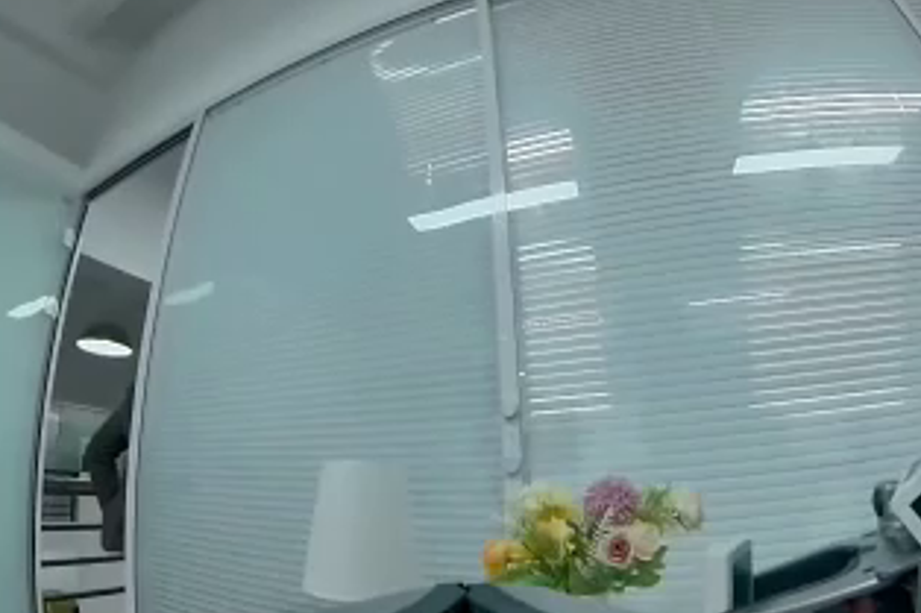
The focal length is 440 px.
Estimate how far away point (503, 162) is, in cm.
90.3
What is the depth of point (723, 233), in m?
0.72
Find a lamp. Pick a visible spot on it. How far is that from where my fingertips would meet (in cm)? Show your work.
Where the fingertips would meet: at (487, 579), depth ~ 11.0 cm
Lamp: at (359, 555), depth ~ 51.3 cm
Ahead = object depth - fingertip depth = 51.3 - 11.0 = 40.3 cm
Right of the fingertips ~ -12.7 cm
Down from the fingertips ~ 16.7 cm
Straight-line distance = sqrt(ahead**2 + right**2 + down**2) = sqrt(40.3**2 + (-12.7)**2 + 16.7**2) = 45.4 cm
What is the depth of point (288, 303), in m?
1.03
